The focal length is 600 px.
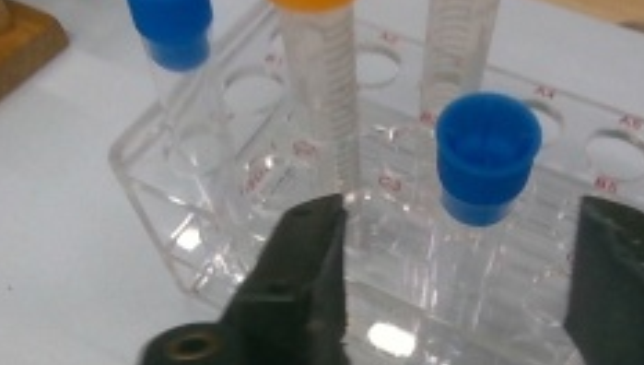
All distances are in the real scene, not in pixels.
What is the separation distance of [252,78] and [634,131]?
0.105m

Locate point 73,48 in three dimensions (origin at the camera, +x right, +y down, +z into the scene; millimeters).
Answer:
(-112, -61, 295)

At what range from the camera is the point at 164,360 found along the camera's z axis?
66 millimetres

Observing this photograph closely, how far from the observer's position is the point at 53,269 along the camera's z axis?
22.2cm

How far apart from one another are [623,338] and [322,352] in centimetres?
4.1

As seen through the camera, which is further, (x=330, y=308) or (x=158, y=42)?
(x=158, y=42)

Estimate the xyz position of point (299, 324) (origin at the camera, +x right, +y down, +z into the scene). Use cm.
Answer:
(-0.2, 1.7, 7.0)

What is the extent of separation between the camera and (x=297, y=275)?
0.075 m

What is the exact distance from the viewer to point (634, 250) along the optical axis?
3.01 inches

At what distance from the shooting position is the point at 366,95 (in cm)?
16.9

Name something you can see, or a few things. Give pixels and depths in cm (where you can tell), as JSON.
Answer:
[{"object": "clear plastic rack", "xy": [178, 217]}, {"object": "short blue-capped tube", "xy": [487, 158], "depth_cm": 9.1}]

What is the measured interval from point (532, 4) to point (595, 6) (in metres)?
0.054

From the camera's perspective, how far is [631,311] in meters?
0.074

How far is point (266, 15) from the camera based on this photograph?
0.186 m

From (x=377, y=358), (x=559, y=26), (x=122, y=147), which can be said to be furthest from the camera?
(x=559, y=26)

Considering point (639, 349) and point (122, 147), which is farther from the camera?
point (122, 147)

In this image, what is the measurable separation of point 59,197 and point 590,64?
23.2cm

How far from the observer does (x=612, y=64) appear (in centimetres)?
26.7
